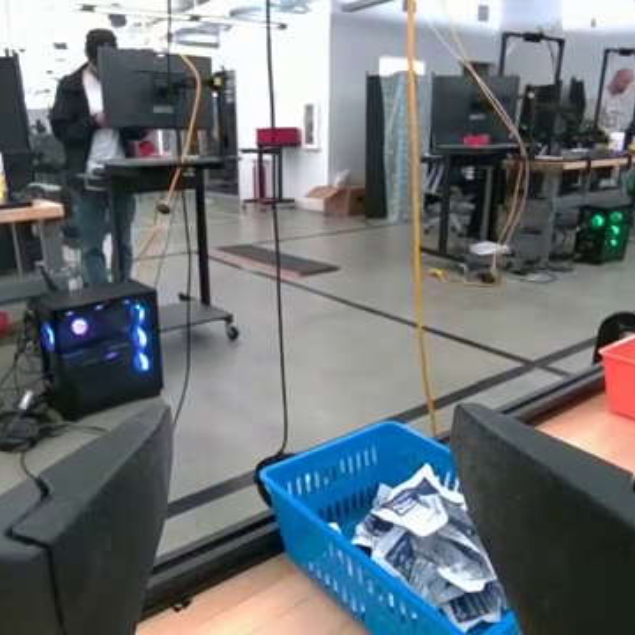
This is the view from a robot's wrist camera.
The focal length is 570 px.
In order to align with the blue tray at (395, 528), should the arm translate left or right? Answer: Right
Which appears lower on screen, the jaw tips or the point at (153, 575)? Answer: The point at (153, 575)
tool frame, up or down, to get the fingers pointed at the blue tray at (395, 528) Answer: Down
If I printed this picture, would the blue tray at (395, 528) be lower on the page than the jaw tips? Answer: Yes
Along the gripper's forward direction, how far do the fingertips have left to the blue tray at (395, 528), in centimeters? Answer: 15.5 cm
